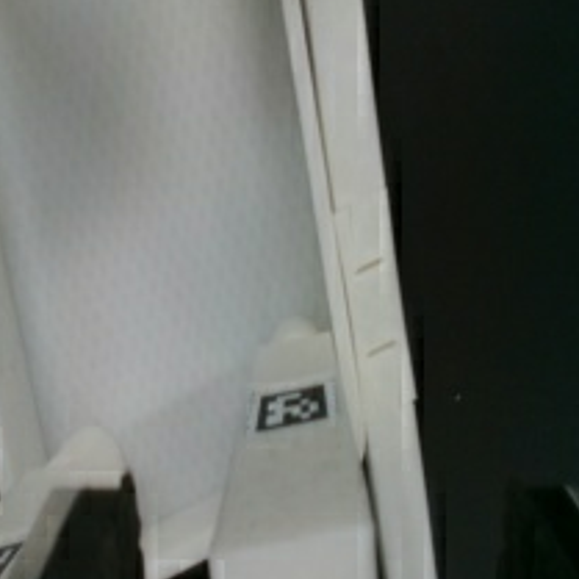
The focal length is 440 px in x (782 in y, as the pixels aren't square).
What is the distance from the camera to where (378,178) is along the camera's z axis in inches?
6.80

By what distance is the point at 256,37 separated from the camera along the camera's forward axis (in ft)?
0.63

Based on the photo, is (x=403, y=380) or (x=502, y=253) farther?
(x=502, y=253)

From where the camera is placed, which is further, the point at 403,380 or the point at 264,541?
the point at 403,380

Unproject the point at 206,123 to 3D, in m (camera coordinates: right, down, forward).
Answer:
(-0.037, -0.042, 0.197)

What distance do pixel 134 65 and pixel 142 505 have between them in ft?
0.38

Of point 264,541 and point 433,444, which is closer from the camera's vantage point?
point 264,541

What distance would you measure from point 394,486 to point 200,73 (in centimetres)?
13.1

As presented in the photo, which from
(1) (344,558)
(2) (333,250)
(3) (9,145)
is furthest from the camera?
(3) (9,145)

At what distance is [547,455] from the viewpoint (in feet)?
0.69

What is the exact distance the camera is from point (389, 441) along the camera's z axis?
181 mm

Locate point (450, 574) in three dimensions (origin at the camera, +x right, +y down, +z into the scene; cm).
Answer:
(7.9, 7.9, 21.4)

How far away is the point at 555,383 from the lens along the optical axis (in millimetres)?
206

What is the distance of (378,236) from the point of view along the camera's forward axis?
0.17 meters

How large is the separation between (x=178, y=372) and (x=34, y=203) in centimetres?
7.8

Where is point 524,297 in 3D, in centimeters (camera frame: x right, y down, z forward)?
(11.0, 0.2, 20.3)

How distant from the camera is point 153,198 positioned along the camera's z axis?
0.20m

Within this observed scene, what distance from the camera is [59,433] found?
0.21 metres

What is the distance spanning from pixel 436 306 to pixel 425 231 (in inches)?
0.81

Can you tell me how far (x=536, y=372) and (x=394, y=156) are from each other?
3.50 inches

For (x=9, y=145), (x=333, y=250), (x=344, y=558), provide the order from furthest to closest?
(x=9, y=145) → (x=333, y=250) → (x=344, y=558)

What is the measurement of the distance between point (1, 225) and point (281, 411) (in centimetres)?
15.3

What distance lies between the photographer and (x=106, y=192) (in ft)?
0.66
